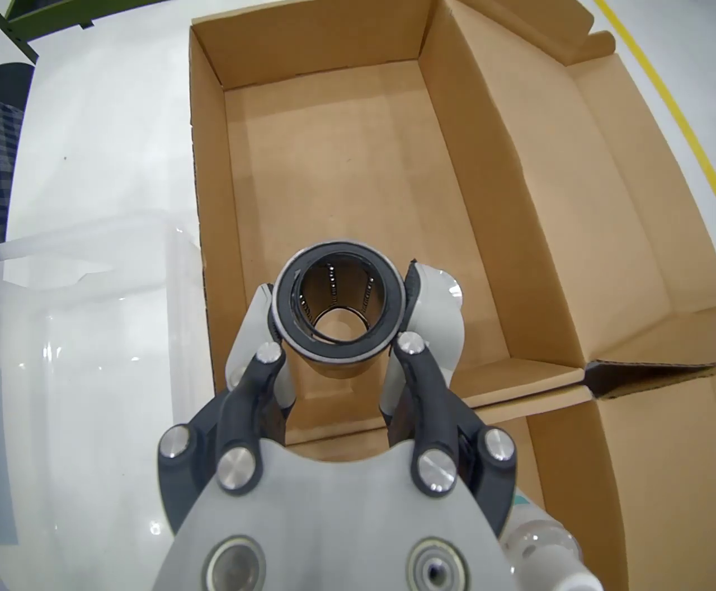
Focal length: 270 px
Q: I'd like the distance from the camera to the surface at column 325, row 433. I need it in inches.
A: It's 5.6 inches away.
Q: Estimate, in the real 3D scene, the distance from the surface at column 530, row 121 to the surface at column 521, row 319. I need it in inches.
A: It comes to 5.9 inches.
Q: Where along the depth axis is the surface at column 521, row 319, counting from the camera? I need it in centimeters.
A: I'd say 19.2 centimeters.
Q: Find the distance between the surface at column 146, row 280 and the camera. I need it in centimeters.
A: Somewhere near 21.3 centimeters.
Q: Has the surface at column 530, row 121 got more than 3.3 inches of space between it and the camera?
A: Yes
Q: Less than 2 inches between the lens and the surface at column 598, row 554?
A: No
